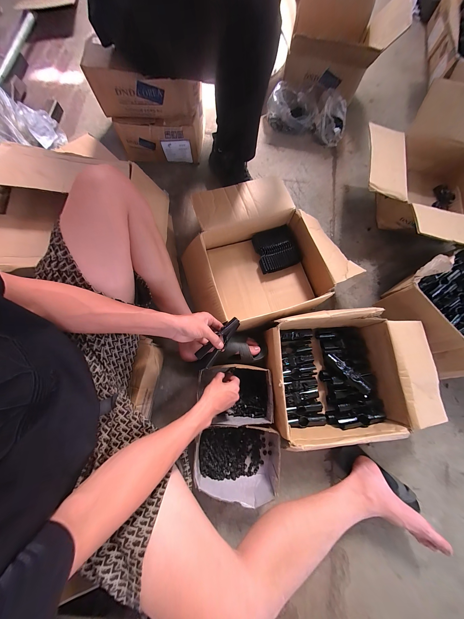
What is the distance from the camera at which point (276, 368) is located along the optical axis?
52.5 cm

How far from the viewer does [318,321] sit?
59.6 centimetres

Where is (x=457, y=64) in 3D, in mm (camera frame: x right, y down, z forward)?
(932, -1012, 853)

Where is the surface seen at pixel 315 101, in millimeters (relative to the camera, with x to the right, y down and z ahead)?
(363, -902, 899)

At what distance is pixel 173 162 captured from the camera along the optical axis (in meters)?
0.808

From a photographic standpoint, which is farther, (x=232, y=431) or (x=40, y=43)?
(x=40, y=43)

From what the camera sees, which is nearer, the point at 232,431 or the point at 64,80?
the point at 232,431

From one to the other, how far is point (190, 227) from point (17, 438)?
0.680 m

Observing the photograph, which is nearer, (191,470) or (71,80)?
(191,470)

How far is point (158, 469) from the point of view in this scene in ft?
1.151

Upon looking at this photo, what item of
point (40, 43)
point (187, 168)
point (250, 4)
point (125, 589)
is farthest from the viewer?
point (40, 43)

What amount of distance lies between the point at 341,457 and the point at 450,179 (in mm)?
1110

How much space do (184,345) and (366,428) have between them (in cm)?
53.0

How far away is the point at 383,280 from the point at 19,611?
0.992 metres

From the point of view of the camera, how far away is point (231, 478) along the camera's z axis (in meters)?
0.552

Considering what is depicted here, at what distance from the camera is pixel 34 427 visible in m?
0.276

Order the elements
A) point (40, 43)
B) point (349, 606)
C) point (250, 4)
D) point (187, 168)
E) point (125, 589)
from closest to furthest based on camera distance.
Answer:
point (125, 589) < point (250, 4) < point (349, 606) < point (187, 168) < point (40, 43)

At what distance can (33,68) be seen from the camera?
0.862 m

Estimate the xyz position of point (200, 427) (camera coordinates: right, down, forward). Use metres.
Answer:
(-0.067, 0.245, 0.430)

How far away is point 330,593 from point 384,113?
175.2 cm

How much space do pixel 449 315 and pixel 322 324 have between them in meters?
0.355

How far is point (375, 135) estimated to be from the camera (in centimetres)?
70.5

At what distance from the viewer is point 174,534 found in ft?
1.179
